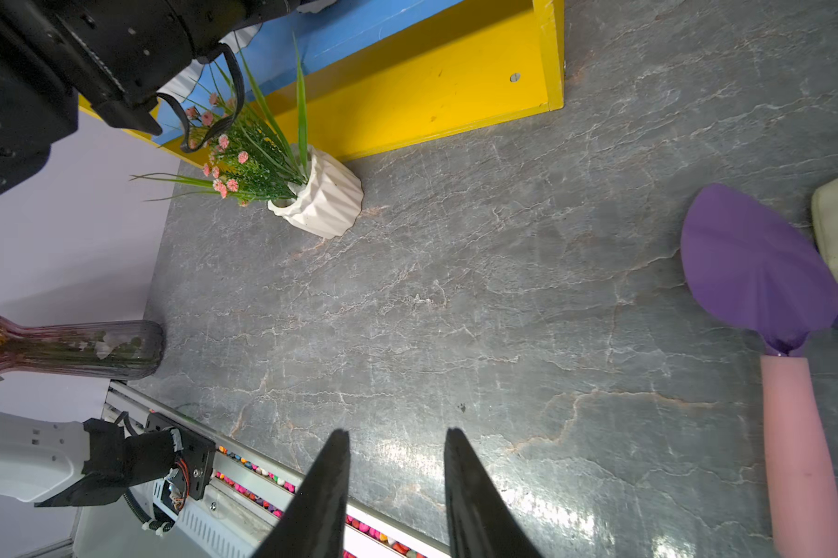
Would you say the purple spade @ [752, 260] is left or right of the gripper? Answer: right
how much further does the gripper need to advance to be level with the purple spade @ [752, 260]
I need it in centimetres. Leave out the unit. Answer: 11.4
